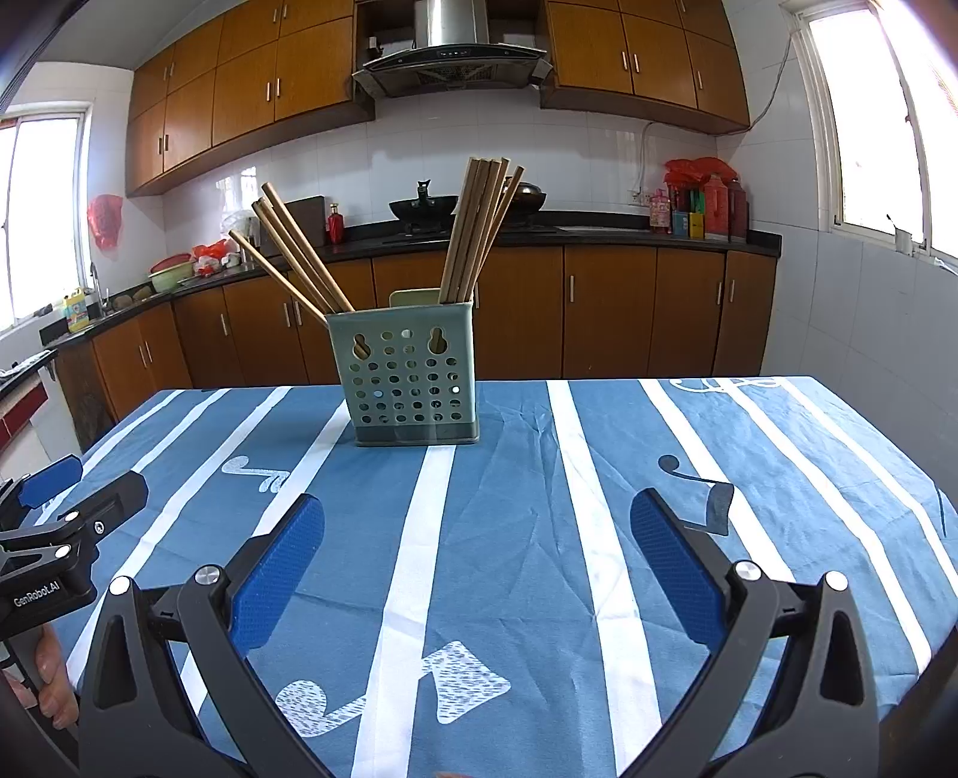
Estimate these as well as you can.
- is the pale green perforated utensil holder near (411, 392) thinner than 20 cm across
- Yes
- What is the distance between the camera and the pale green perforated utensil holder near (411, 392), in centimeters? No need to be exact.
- It's roughly 35 cm from the lens.
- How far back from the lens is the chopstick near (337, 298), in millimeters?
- 296 mm or so.
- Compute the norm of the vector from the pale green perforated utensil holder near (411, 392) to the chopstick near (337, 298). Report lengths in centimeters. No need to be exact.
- I'd say 11 cm.
